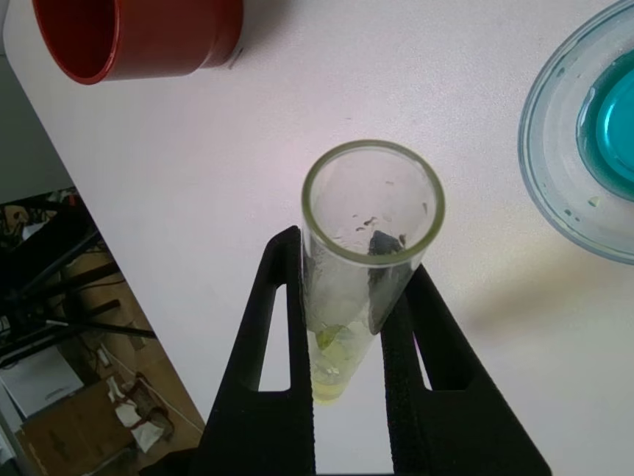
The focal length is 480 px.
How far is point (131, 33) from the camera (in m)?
0.226
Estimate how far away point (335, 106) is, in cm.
26.9
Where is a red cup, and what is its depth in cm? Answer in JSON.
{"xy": [115, 39], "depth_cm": 22.4}
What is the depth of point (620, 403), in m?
0.222
